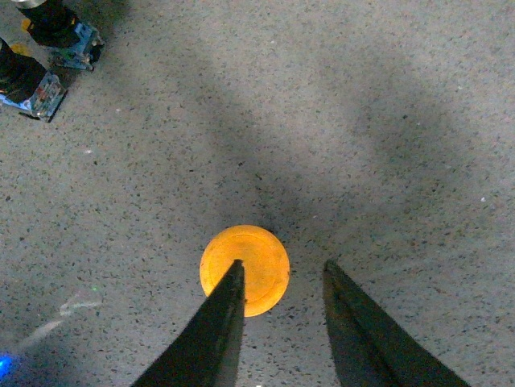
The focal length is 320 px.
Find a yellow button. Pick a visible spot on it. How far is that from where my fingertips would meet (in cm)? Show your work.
Where the fingertips would meet: pixel (282, 269), depth ~ 10.0 cm
Yellow button: pixel (249, 243), depth ~ 13.8 cm
Ahead = object depth - fingertip depth = 13.8 - 10.0 = 3.8 cm
Right of the fingertips ~ -1.1 cm
Down from the fingertips ~ -0.3 cm
Straight-line distance = sqrt(ahead**2 + right**2 + down**2) = sqrt(3.8**2 + (-1.1)**2 + (-0.3)**2) = 4.0 cm
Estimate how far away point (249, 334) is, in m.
0.186
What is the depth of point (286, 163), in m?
0.216
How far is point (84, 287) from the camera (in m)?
0.201
